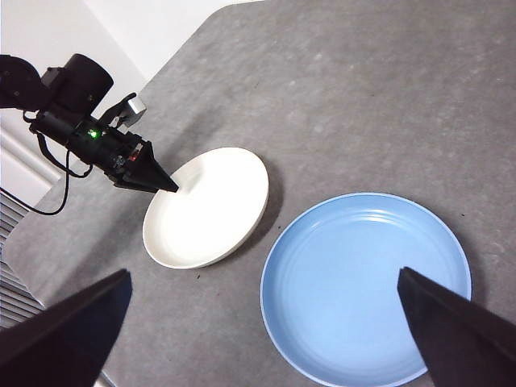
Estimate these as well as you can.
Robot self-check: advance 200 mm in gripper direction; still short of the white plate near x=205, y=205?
yes

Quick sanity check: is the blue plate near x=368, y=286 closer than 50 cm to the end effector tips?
yes

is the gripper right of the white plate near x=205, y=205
yes

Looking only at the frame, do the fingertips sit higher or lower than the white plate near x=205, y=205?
lower

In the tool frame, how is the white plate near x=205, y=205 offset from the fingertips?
left by 85 mm, then down by 138 mm, then forward by 382 mm

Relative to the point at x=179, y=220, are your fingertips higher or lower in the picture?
lower

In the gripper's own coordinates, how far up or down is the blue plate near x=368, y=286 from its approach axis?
down by 147 mm

